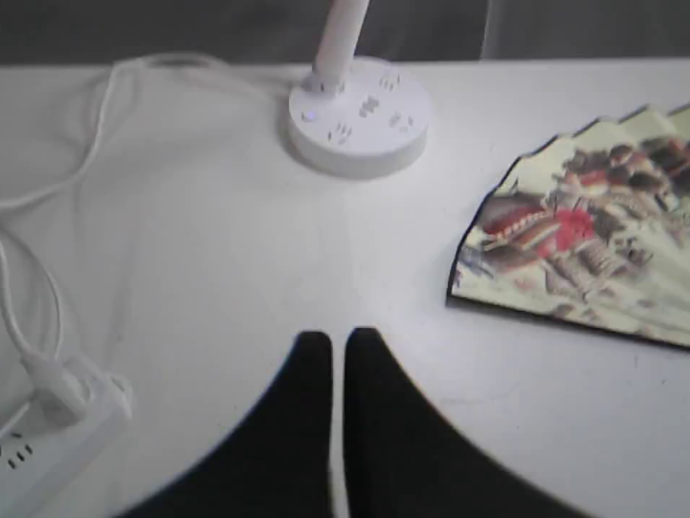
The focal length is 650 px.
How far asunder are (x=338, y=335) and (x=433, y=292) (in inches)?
3.59

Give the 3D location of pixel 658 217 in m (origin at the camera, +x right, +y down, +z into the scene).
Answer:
(0.287, -0.039, 0.605)

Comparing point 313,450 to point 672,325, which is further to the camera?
point 672,325

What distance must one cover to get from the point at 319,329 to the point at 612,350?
0.235 meters

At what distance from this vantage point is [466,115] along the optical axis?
68.8 cm

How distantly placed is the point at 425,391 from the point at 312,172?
0.811 ft

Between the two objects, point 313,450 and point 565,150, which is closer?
point 313,450

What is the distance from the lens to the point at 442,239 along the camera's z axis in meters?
0.593

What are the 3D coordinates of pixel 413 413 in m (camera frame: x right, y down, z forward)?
(0.009, 0.020, 0.087)

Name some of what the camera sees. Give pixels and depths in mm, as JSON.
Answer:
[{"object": "power strip", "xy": [11, 452], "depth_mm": 441}]

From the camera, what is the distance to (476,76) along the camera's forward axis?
2.377 ft

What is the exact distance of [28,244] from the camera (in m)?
0.581

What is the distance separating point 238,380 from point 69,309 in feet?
0.525

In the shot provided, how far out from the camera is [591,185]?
62.6 centimetres

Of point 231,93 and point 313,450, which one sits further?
point 231,93

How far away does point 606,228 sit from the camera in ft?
1.956

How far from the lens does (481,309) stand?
1.808 feet

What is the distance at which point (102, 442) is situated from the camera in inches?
18.53
